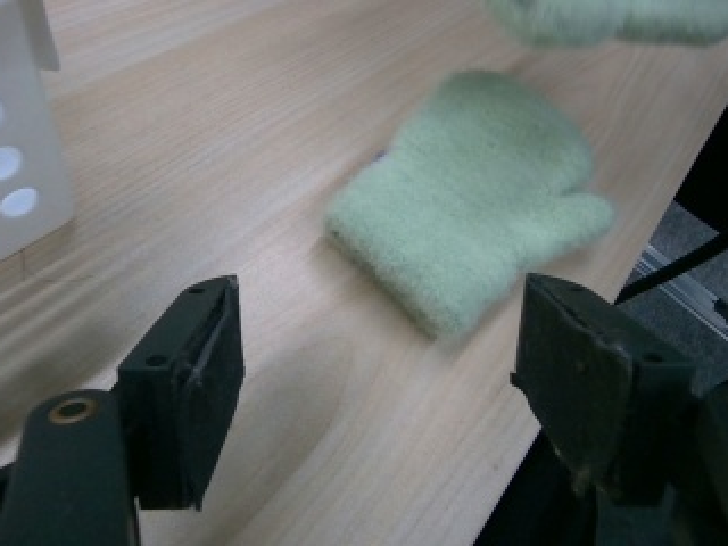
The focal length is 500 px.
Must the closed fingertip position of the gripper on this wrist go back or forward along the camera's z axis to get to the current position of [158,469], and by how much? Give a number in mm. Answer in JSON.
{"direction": "back", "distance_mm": 45}

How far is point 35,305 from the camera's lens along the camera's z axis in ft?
0.422

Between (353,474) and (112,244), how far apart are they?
96 mm

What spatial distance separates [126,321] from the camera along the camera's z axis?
134 millimetres

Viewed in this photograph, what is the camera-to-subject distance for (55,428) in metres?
0.063

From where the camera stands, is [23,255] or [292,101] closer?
[23,255]

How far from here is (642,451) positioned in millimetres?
64

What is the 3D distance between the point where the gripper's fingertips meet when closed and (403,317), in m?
0.049

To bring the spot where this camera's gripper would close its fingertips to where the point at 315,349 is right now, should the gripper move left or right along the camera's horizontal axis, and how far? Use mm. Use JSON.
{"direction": "left", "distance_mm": 20}

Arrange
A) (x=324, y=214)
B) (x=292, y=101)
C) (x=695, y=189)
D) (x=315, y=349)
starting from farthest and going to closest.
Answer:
(x=695, y=189) > (x=292, y=101) > (x=324, y=214) > (x=315, y=349)

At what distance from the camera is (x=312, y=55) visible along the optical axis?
20.9cm

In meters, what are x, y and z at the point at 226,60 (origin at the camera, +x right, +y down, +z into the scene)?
(-0.055, -0.084, 0.193)

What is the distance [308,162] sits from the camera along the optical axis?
180 mm

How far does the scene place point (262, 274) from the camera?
6.04 inches

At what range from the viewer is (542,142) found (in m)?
0.183

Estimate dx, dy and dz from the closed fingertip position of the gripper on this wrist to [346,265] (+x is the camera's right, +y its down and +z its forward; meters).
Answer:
(-0.011, -0.010, 0.050)

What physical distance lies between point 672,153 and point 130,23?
0.254 meters

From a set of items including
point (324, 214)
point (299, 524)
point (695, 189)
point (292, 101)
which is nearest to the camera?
point (299, 524)

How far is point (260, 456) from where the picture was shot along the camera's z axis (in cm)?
12.8

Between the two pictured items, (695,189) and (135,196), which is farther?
(695,189)

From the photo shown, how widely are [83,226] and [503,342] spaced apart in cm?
13.8

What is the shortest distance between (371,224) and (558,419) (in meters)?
0.083

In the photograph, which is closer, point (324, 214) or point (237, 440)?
point (237, 440)

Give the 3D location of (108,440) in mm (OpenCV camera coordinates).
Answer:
(-32, 21, 61)

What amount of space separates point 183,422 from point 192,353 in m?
0.011

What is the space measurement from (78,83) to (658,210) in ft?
0.791

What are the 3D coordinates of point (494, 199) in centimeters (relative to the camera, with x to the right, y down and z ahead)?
(4.4, -2.5, 16.9)
